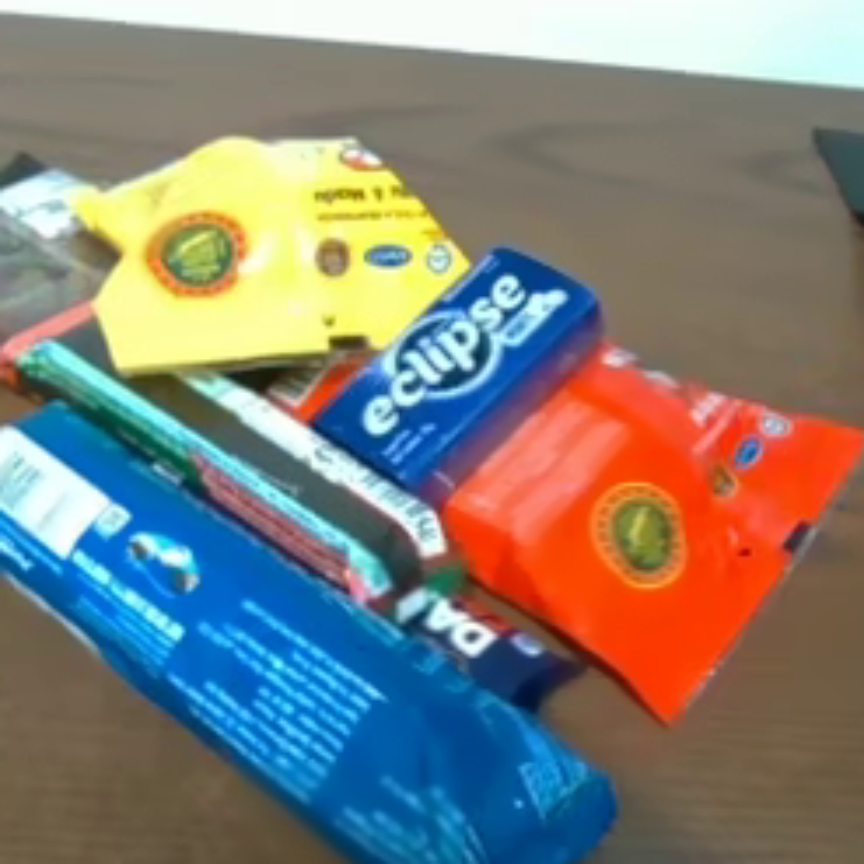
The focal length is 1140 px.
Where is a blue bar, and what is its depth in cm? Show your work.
Location: (271, 690)
Edge pixels: (216, 748), (343, 594)
Size in pixels = sqrt((343 - 216)^2 + (748 - 594)^2) = 200 px
Real size ≈ 4.2 cm
Depth = focal length * real size / size in pixels = 1140 * 4.2 / 200 = 23.9 cm
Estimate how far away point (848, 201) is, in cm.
49.9
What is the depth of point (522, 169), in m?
0.49
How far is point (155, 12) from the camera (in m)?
0.59
